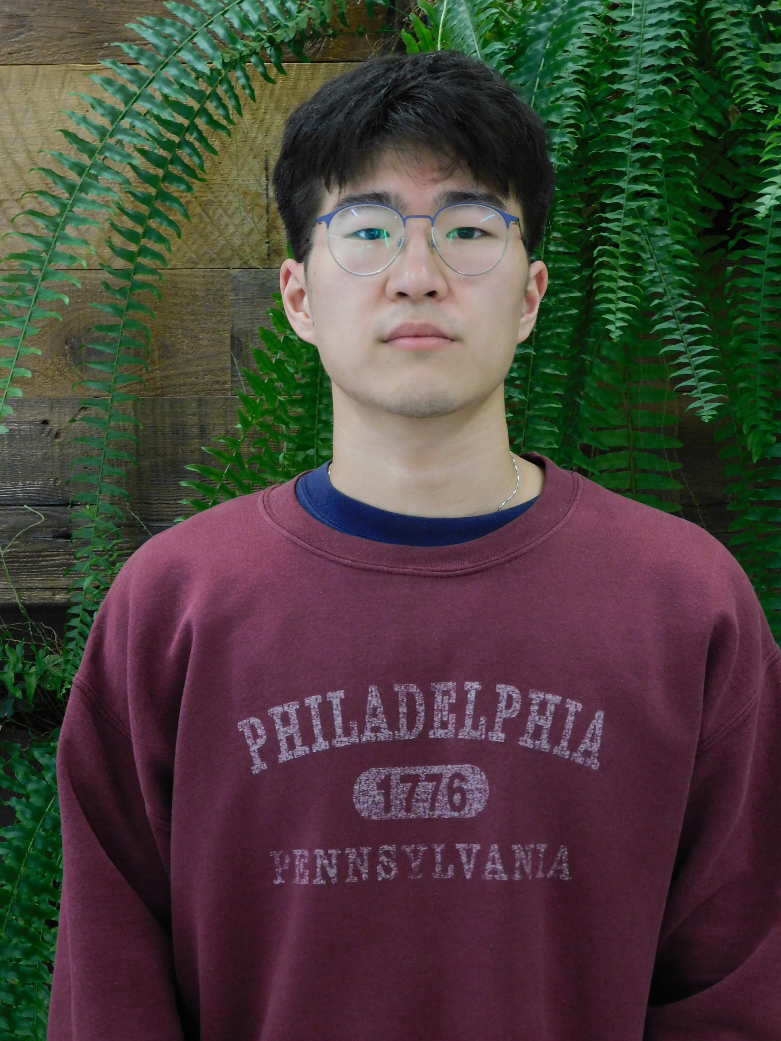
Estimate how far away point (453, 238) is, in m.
1.474
